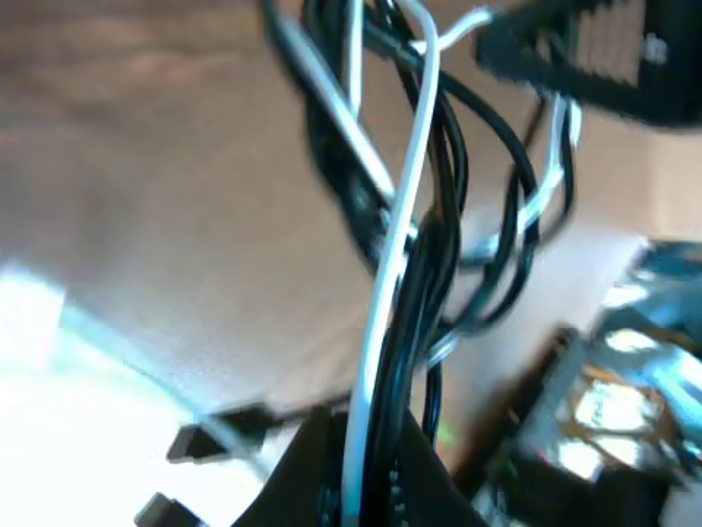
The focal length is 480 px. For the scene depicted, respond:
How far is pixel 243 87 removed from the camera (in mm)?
243

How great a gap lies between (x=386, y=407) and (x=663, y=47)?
146mm

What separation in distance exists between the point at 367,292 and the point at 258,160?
0.119 meters

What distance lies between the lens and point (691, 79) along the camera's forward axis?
0.457ft

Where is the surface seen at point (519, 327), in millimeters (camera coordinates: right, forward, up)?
(174, 485, -66)

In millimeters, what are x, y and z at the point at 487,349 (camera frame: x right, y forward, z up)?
(129, 445, -81)

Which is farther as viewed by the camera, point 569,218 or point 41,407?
point 569,218

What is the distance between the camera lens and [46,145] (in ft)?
0.617

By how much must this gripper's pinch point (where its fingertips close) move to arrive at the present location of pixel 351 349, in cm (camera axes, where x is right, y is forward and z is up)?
(0.0, 22.4, -2.4)

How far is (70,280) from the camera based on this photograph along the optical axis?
0.655 feet

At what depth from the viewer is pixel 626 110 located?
0.157m

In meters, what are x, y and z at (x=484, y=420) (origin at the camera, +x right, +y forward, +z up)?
(0.130, 0.457, -0.153)

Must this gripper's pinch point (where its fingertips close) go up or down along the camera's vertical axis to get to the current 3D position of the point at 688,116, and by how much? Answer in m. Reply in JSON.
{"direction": "up", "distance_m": 0.079}

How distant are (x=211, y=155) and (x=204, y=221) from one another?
0.107 feet

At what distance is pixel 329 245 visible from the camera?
29.5cm

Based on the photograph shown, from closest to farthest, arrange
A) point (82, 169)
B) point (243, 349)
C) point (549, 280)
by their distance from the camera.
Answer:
1. point (82, 169)
2. point (243, 349)
3. point (549, 280)

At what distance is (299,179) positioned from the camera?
27.3cm

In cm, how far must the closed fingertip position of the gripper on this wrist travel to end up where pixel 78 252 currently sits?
16.1

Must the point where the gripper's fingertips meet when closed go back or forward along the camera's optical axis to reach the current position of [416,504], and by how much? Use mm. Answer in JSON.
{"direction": "back", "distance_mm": 36}

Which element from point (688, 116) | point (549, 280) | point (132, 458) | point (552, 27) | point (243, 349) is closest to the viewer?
point (688, 116)

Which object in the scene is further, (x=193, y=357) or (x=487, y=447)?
(x=487, y=447)

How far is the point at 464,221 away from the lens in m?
0.391

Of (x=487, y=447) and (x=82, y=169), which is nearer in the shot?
(x=82, y=169)

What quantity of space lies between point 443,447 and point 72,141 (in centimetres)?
36.0

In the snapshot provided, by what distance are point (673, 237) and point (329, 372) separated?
0.730m

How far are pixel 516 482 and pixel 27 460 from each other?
375mm

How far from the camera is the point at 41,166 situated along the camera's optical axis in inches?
7.41
